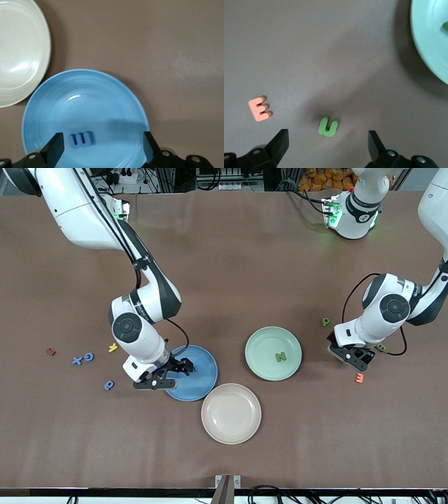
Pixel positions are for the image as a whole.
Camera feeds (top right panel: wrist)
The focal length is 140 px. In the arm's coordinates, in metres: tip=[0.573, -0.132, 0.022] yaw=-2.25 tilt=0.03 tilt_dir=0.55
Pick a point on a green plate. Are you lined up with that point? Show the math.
Green plate: at (430, 42)
Spot straight below the gripper: (330, 130)
Error right in the picture ≈ 0.130 m
Error up in the picture ≈ 0.114 m
Picture right, in the arm's axes = (cos(yaw), sin(yaw)) = (cos(-2.25), sin(-2.25)) = (-0.628, -0.778)
Picture up, in the arm's axes = (-sin(yaw), cos(yaw)) = (0.778, -0.628)
Move = error right × picture right + error up × picture up = 0.130 × (-0.628, -0.778) + 0.114 × (0.778, -0.628) = (0.007, -0.173) m
Goal = tip + move = (0.573, -0.132) + (0.007, -0.173) = (0.580, -0.305) m
Distance to move = √(0.007² + (-0.173)²) = 0.173 m
Lined up (within 0.02 m)? 0.173 ≥ 0.02, so no
